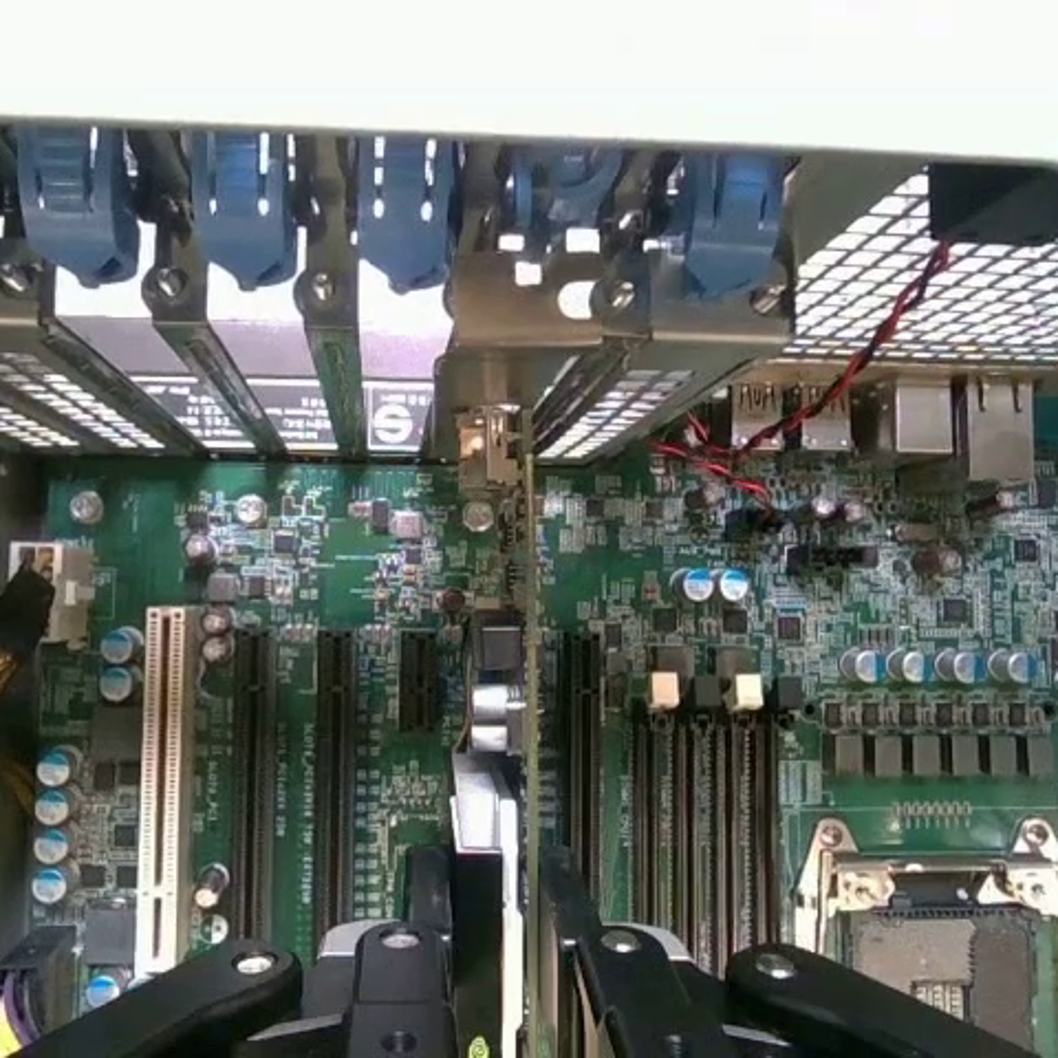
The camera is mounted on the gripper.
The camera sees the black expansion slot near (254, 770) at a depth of 216 millimetres.
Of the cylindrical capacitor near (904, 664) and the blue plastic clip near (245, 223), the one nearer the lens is the blue plastic clip.
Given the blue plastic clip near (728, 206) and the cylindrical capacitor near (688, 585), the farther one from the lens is the cylindrical capacitor.
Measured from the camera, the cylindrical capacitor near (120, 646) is 215 millimetres away.
